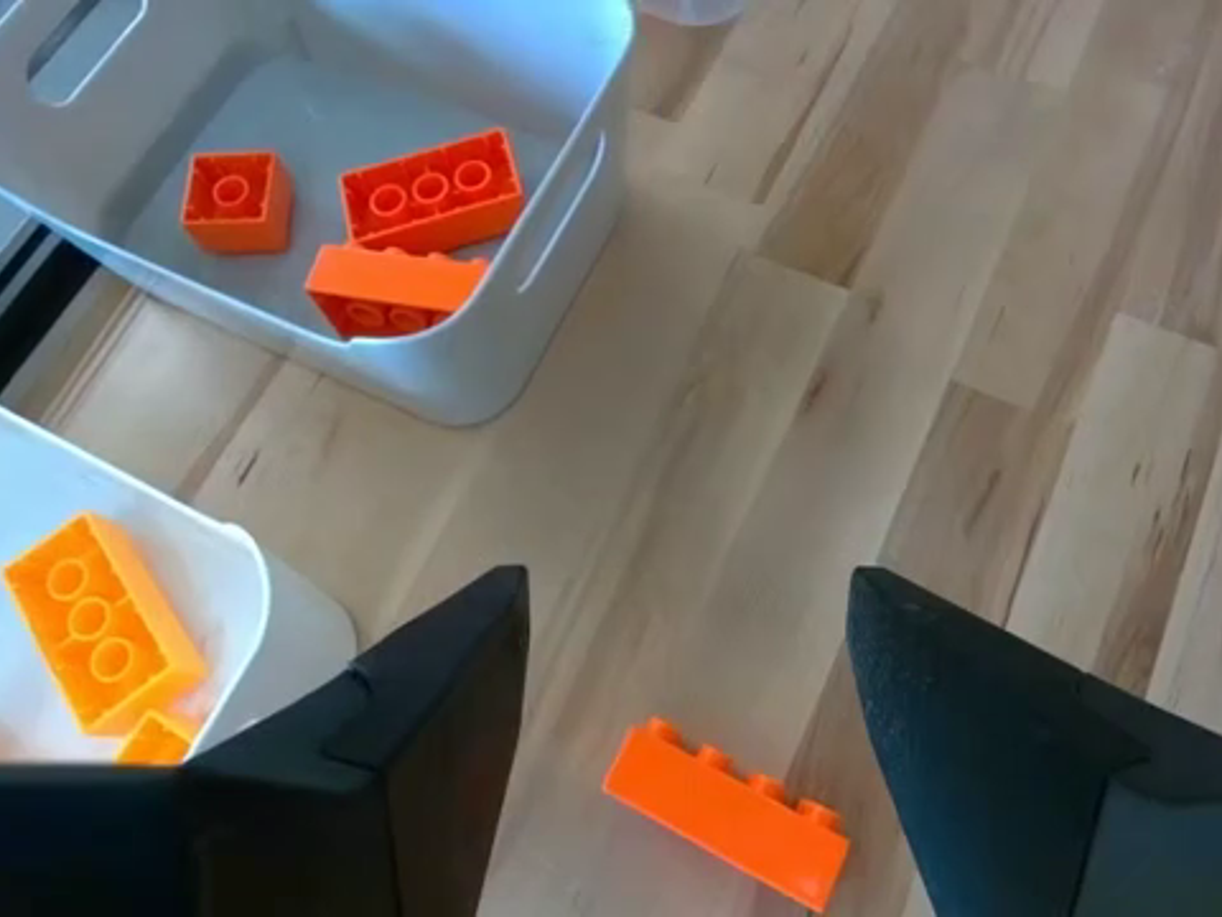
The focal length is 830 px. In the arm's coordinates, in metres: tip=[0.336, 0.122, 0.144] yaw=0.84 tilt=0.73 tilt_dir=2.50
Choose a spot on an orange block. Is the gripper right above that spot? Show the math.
Orange block: pixel (681, 785)
Going straight down, the gripper lands at: (705, 715)
Gap right in the picture ≈ -0.008 m
Gap up in the picture ≈ -0.021 m
Picture right, in the arm's axes = (cos(yaw), sin(yaw)) = (cos(0.84), sin(0.84)) = (0.667, 0.745)
Picture up, in the arm's axes = (-sin(yaw), cos(yaw)) = (-0.745, 0.667)
Move = gap right × picture right + gap up × picture up = -0.008 × (0.667, 0.745) + (-0.021) × (-0.745, 0.667) = (0.010, -0.020) m
New position = tip + move = (0.336, 0.122) + (0.010, -0.020) = (0.346, 0.102) m
Length of the move = √(0.010² + (-0.020)²) = 0.022 m
Lined up (within 0.02 m)? 0.022 ≥ 0.02, so no
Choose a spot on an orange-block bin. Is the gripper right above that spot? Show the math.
Orange-block bin: pixel (431, 202)
Going straight down, the gripper lands at: (705, 715)
Gap right in the picture ≈ -0.092 m
Gap up in the picture ≈ 0.174 m
Picture right, in the arm's axes = (cos(yaw), sin(yaw)) = (cos(0.84), sin(0.84)) = (0.667, 0.745)
Picture up, in the arm's axes = (-sin(yaw), cos(yaw)) = (-0.745, 0.667)
Move = gap right × picture right + gap up × picture up = -0.092 × (0.667, 0.745) + 0.174 × (-0.745, 0.667) = (-0.191, 0.048) m
New position = tip + move = (0.336, 0.122) + (-0.191, 0.048) = (0.145, 0.170) m
Length of the move = √((-0.191)² + 0.048²) = 0.197 m
Lined up (within 0.02 m)? 0.197 ≥ 0.02, so no
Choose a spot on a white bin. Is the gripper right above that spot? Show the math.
White bin: pixel (342, 85)
Going straight down, the gripper lands at: (705, 715)
Gap right in the picture ≈ -0.143 m
Gap up in the picture ≈ 0.252 m
Picture right, in the arm's axes = (cos(yaw), sin(yaw)) = (cos(0.84), sin(0.84)) = (0.667, 0.745)
Picture up, in the arm's axes = (-sin(yaw), cos(yaw)) = (-0.745, 0.667)
Move = gap right × picture right + gap up × picture up = -0.143 × (0.667, 0.745) + 0.252 × (-0.745, 0.667) = (-0.283, 0.062) m
New position = tip + move = (0.336, 0.122) + (-0.283, 0.062) = (0.053, 0.184) m
Length of the move = √((-0.283)² + 0.062²) = 0.290 m
Lined up (within 0.02 m)? 0.290 ≥ 0.02, so no
